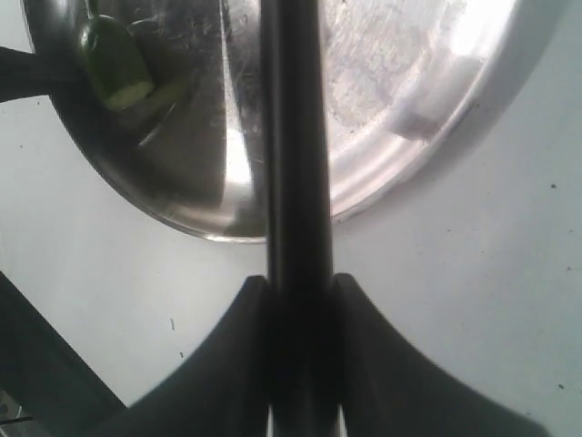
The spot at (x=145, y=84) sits 0.23 m from the camera.
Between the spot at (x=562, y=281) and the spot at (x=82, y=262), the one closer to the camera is the spot at (x=562, y=281).
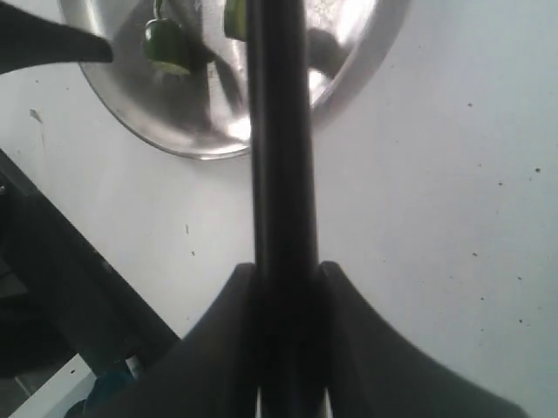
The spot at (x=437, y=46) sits 0.21 m from the camera.
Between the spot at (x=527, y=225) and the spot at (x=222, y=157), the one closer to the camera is the spot at (x=527, y=225).
